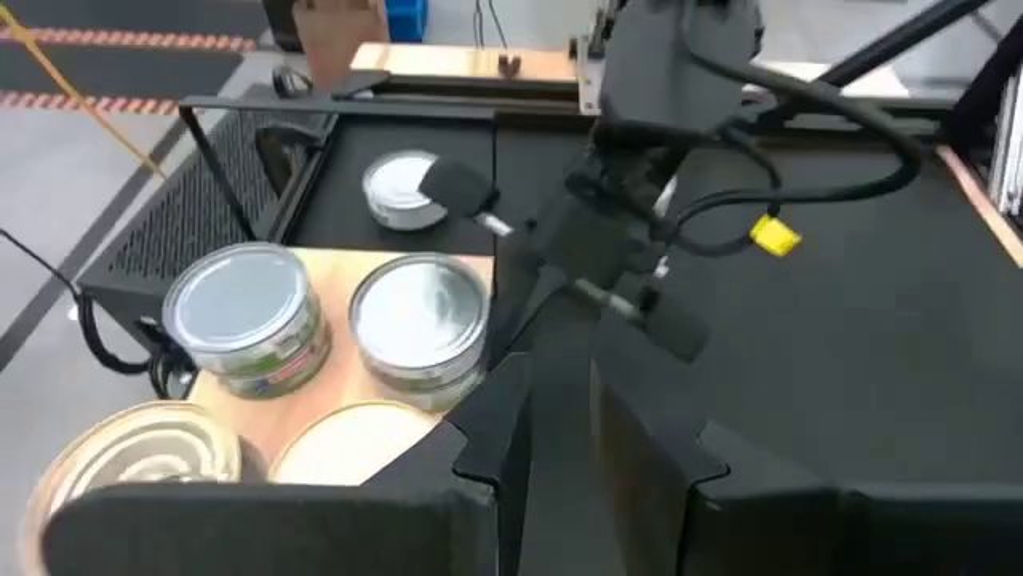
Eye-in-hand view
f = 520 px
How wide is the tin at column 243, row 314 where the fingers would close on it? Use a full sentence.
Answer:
The tin at column 243, row 314 has a width of 10.2cm.
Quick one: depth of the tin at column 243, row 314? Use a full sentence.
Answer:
The camera sees the tin at column 243, row 314 at a depth of 31.0cm.
